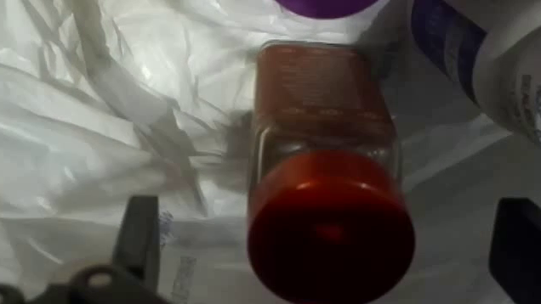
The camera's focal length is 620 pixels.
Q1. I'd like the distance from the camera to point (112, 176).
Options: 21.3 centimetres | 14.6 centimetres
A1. 21.3 centimetres

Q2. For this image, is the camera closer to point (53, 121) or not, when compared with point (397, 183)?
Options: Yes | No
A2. No

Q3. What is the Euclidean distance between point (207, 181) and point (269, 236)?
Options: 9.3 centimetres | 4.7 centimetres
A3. 9.3 centimetres

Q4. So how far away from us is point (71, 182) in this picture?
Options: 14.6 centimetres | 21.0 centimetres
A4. 21.0 centimetres

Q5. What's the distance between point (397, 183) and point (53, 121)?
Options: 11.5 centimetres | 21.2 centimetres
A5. 11.5 centimetres

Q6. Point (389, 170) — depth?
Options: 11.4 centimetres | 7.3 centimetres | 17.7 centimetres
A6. 17.7 centimetres

